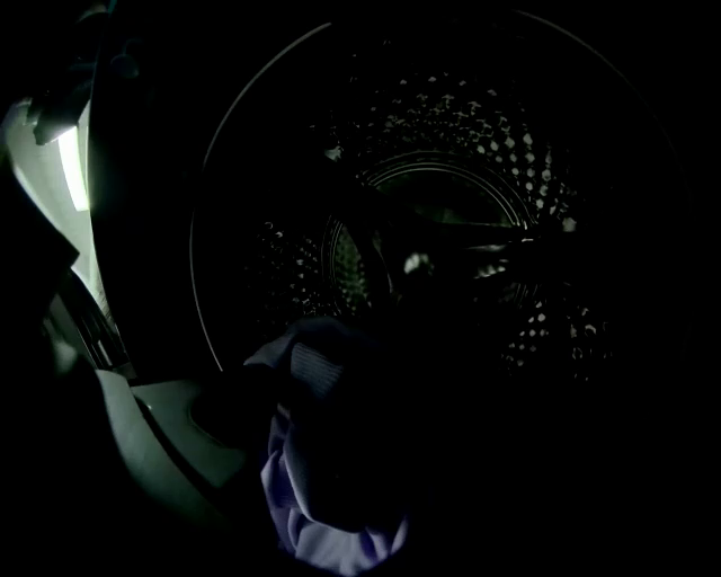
Out of pixel (464, 177) and pixel (345, 248), the one further from the camera is pixel (345, 248).
The camera sees pixel (495, 186) at a depth of 271 mm.
From the viewpoint of this photo, pixel (329, 251) is 463 mm away.
A straight line from pixel (495, 186) to pixel (329, 229) would be 404 mm long.
Between pixel (295, 271) and pixel (331, 287), the object deeper in the scene is pixel (331, 287).
The picture puts pixel (329, 229) at a depth of 437 mm.
